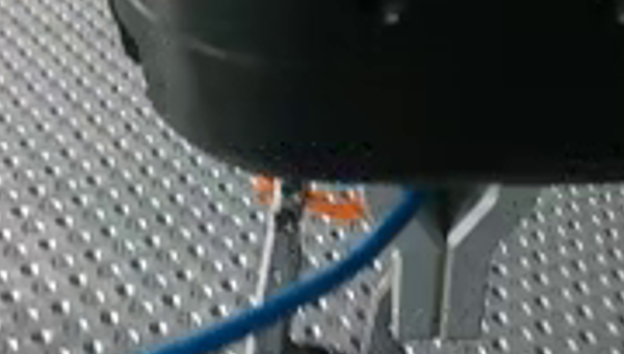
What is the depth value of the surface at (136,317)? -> Approximately 42.5 centimeters
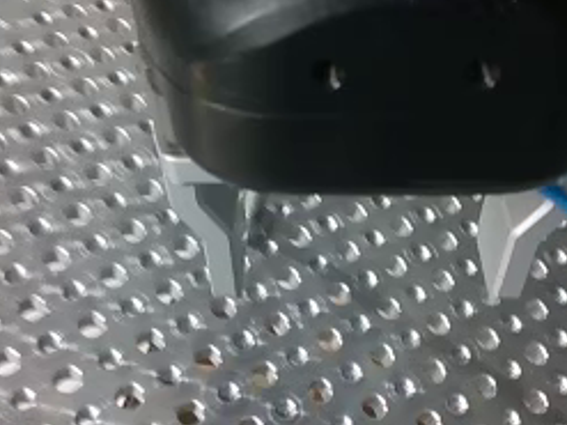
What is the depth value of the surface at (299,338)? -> Approximately 24.9 centimeters
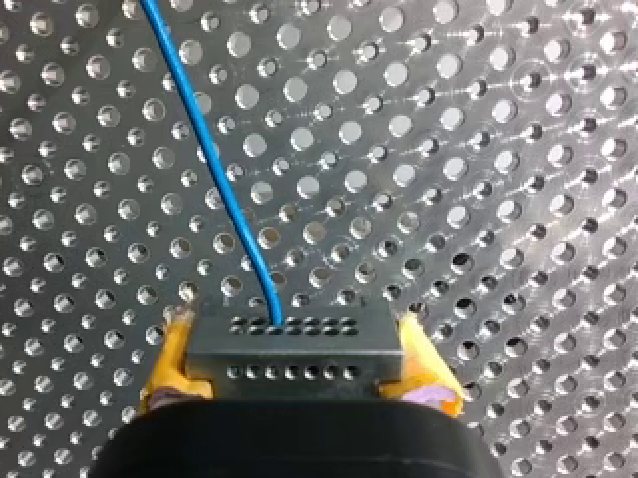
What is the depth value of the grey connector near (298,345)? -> Approximately 11.4 centimeters
